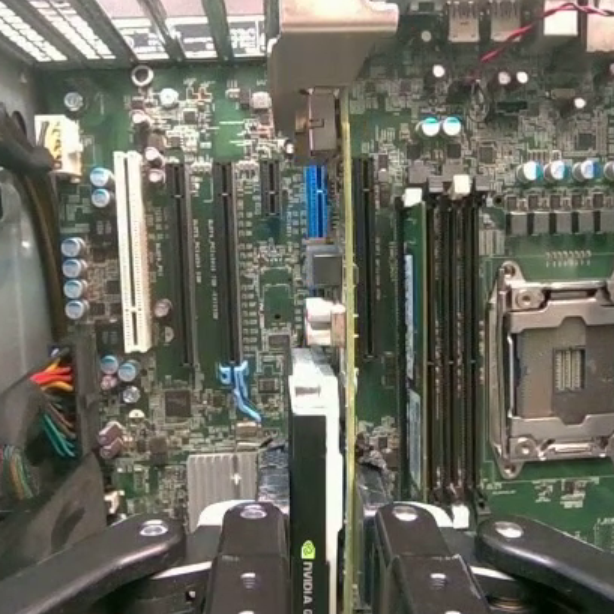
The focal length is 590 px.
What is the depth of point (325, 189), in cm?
25.8
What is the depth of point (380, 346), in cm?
27.0
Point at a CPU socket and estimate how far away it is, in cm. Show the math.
Pixel: (566, 353)
Endpoints: (565, 283), (570, 458)
Apparent size = √((570 - 565)² + (458 - 283)²) = 175 px
True size ≈ 8.3 cm
Depth = focal length × true size / apparent size = 590 × 8.3 / 175 = 28.0 cm
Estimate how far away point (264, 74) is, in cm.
26.0
